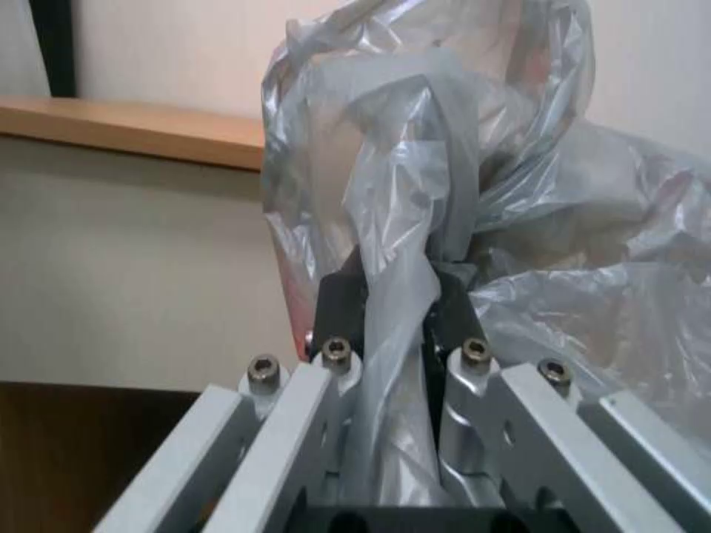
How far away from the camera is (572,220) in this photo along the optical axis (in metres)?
0.146

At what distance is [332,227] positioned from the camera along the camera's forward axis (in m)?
0.141

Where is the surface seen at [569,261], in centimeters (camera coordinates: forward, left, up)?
(15.1, -8.9, 0.2)

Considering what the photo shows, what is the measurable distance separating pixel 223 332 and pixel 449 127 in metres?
0.229

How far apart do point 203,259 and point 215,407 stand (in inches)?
8.19

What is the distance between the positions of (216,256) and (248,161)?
72 mm

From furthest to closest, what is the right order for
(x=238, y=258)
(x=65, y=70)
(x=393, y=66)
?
(x=65, y=70) → (x=238, y=258) → (x=393, y=66)

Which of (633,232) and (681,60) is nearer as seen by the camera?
(633,232)

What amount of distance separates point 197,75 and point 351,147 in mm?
512

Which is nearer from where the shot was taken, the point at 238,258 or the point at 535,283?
the point at 535,283

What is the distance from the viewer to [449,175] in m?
0.121

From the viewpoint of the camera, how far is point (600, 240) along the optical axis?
0.492 ft

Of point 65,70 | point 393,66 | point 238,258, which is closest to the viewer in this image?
point 393,66

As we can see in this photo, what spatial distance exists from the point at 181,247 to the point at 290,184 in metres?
0.159

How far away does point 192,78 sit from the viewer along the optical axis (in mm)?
544

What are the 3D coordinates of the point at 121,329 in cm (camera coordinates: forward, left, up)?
(27.5, 17.9, -3.6)

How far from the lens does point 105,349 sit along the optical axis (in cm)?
27.5

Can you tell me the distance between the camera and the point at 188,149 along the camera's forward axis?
0.221m

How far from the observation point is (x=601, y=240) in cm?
15.0

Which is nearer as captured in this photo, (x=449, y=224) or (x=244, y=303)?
(x=449, y=224)

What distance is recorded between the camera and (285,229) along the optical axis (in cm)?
15.2

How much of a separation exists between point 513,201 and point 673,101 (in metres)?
0.710

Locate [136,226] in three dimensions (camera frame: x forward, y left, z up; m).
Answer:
(0.259, 0.158, 0.022)
